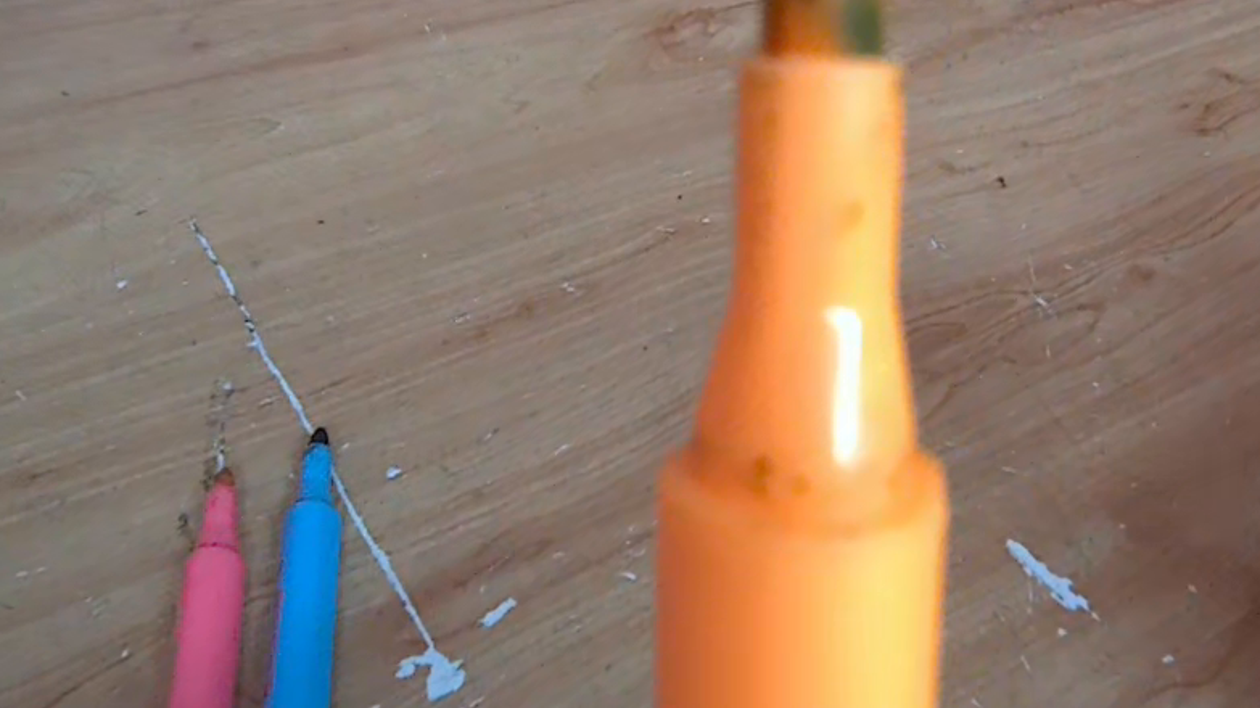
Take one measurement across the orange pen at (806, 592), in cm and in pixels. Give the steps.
Real span ≈ 1.4 cm
Edges: (656, 590), (944, 595)
Apparent span = √((944 − 656)² + (595 − 590)²) = 288 px
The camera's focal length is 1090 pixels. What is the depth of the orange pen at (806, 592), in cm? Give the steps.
Depth = focal length × real span ÷ apparent span = 1090 × 1.4 ÷ 288 = 5.3 cm
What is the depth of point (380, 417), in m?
0.327
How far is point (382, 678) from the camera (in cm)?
27.9
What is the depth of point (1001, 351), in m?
0.375
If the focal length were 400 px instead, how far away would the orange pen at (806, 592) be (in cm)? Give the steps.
Depth = focal length × real span ÷ apparent span = 400 × 1.4 ÷ 288 = 1.9 cm
